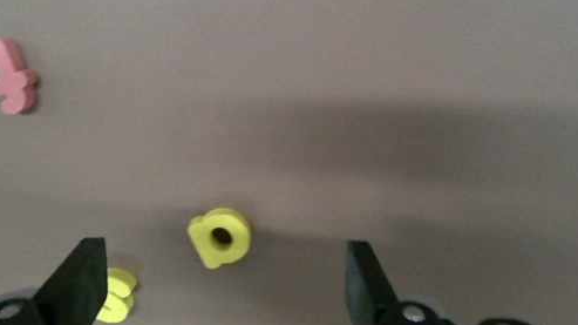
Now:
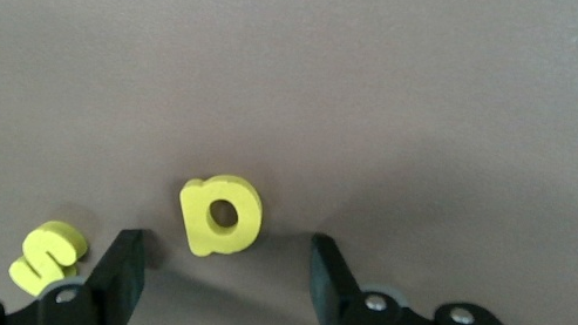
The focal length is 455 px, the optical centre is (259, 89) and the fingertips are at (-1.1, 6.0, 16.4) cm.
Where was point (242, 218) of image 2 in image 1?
[236, 237]
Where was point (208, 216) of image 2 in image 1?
[212, 240]
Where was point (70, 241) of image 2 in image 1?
[122, 279]
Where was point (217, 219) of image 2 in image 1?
[220, 240]
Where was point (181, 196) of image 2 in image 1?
[188, 230]
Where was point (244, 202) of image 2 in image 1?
[234, 226]
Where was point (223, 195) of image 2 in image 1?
[218, 224]
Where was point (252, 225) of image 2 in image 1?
[244, 239]
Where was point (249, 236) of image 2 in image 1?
[243, 247]
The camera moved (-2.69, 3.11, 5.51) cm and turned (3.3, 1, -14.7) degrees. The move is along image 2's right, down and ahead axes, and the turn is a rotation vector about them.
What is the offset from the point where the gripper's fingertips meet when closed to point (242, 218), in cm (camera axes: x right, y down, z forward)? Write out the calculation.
In image 1: (236, 237)
Lens distortion: small
With the camera's turn undone = (236, 237) rotated by (-3.3, -1, 14.7) degrees = (187, 255)
Parallax in x = 187 - 242 = -55 px
Pixels from centre = 187 - 259 = -72 px
Depth = (focal length * move right - pixels from centre * move ahead) / parallax = (455 * (-2.69) - (-72) * 5.51) / (-55) = (-1223.95 - (-396.72)) / (-55) = -827.23 / (-55) = 15.0 cm
Right of the camera = (x - centre x) * depth / focal length = (242 - 259) * 15.0 / 455 = -0.6 cm
Down from the camera = (y - centre y) * depth / focal length = (218 - 89) * 15.0 / 455 = 4.3 cm
Offset = (right, down, depth) - fingertips = (-0.6, 4.3, 15.0) - (-1.1, 6.0, 16.4) = (0.5, -1.7, -1.4) cm
Is that point where the fingertips would close? no
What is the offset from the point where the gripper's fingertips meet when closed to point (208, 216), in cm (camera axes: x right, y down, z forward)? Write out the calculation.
In image 1: (212, 240)
Lens distortion: small
With the camera's turn undone = (212, 240) rotated by (-3.3, -1, 14.7) degrees = (162, 251)
Parallax in x = 162 - 208 = -46 px
Pixels from centre = 162 - 259 = -97 px
Depth = (focal length * move right - pixels from centre * move ahead) / parallax = (455 * (-2.69) - (-97) * 5.51) / (-46) = (-1223.95 - (-534.47)) / (-46) = -689.48 / (-46) = 15.0 cm
Right of the camera = (x - centre x) * depth / focal length = (208 - 259) * 15.0 / 455 = -1.7 cm
Down from the camera = (y - centre y) * depth / focal length = (216 - 89) * 15.0 / 455 = 4.2 cm
Offset = (right, down, depth) - fingertips = (-1.7, 4.2, 15.0) - (-1.1, 6.0, 16.4) = (-0.6, -1.8, -1.4) cm
Is that point where the fingertips would close? no
